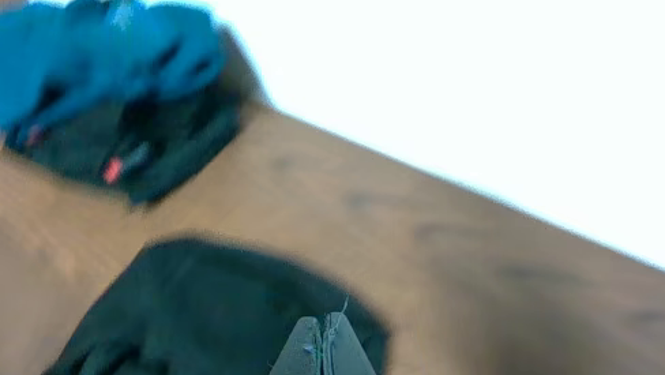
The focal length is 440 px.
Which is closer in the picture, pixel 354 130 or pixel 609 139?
pixel 609 139

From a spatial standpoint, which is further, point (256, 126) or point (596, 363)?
point (256, 126)

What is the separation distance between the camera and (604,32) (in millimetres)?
383

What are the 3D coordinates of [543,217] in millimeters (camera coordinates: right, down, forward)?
(262, 37, 555)

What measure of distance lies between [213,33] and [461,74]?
28.3 centimetres

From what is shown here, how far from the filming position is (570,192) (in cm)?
51.0

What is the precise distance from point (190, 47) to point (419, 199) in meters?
0.328

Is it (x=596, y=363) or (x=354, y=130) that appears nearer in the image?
(x=596, y=363)

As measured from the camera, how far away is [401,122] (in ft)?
1.848

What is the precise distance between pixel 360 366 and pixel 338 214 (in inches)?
18.55

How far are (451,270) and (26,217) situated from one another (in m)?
0.498

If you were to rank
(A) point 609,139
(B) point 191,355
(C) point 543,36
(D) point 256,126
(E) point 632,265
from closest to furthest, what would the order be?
1. (B) point 191,355
2. (C) point 543,36
3. (A) point 609,139
4. (E) point 632,265
5. (D) point 256,126

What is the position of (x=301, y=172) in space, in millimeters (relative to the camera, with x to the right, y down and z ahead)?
(-40, -20, 580)

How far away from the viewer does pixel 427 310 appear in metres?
0.471

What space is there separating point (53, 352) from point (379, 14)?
18.68 inches

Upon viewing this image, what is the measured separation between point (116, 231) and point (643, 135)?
22.18 inches

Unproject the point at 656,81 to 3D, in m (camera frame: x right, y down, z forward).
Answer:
(0.283, -0.093, 0.389)

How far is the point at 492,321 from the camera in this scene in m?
0.467

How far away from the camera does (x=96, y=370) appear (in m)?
0.351

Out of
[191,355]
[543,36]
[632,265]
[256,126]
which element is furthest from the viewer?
[256,126]

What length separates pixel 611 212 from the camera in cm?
50.0

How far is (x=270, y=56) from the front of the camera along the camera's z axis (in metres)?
0.600

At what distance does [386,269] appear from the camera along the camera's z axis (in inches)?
19.64
